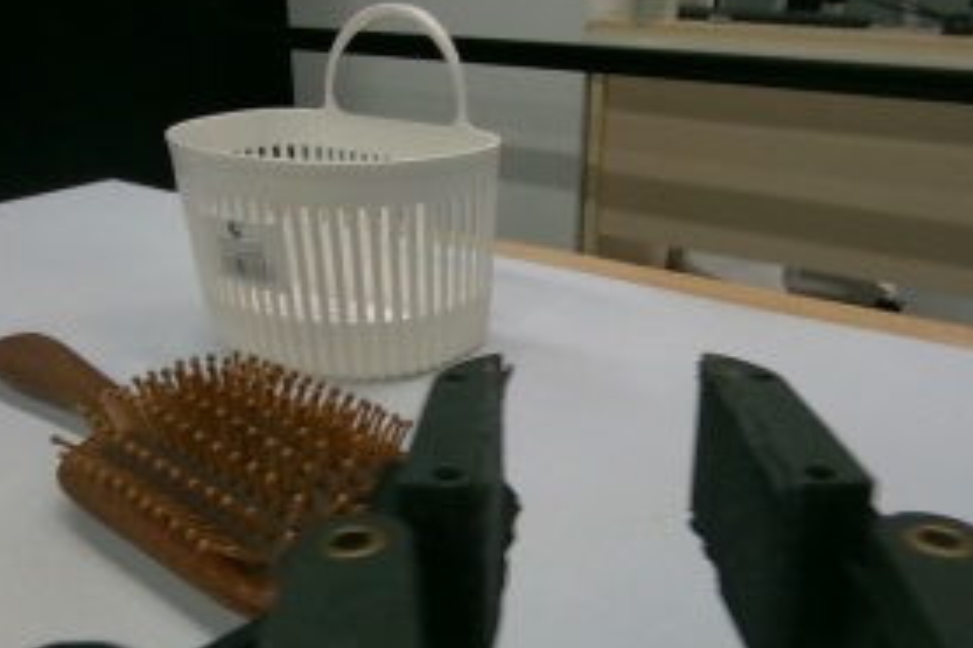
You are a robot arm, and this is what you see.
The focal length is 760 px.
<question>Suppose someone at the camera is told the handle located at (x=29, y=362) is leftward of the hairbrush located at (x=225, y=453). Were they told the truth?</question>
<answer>yes</answer>
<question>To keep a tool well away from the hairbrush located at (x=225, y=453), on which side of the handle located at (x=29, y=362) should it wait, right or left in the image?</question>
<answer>left</answer>
